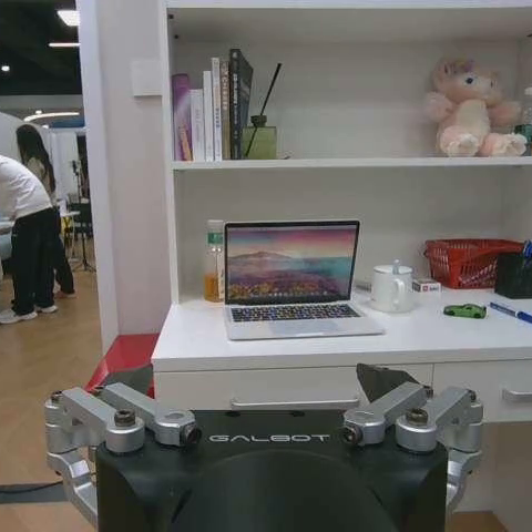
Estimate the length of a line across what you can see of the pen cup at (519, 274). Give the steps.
Actual size ≈ 11.3 cm
Endpoints: (518, 299), (520, 253)
Apparent size = √((520 − 518)² + (299 − 253)²) = 46 px
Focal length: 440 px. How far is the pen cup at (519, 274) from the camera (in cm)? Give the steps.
Depth = focal length × actual size / apparent size = 440 × 11.3 / 46 = 108.1 cm
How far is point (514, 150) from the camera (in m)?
1.058
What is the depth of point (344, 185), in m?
1.272
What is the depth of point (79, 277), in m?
4.878
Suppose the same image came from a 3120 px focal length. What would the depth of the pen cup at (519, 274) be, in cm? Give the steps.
Depth = focal length × actual size / apparent size = 3120 × 11.3 / 46 = 766.4 cm
